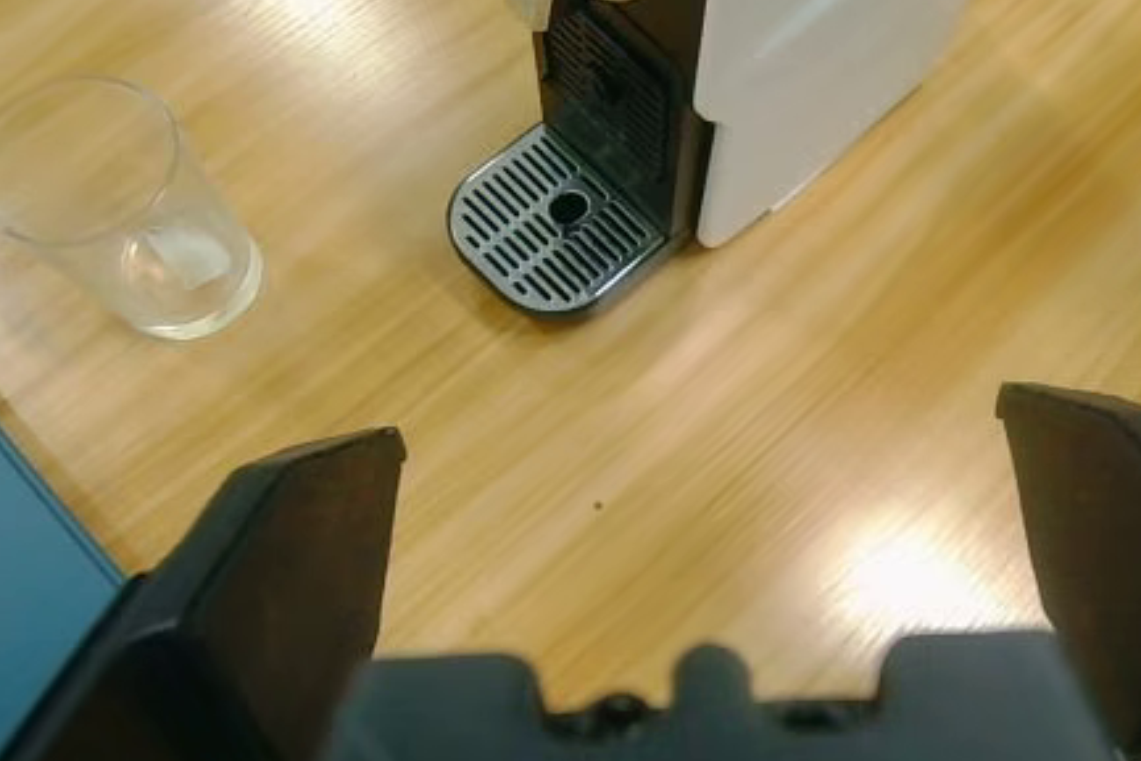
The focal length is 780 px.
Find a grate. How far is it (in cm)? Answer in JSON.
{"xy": [538, 225], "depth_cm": 35.7}
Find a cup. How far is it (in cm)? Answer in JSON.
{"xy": [85, 172], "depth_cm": 32.1}
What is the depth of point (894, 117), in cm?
42.4
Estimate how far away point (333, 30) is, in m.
0.400
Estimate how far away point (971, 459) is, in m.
0.378
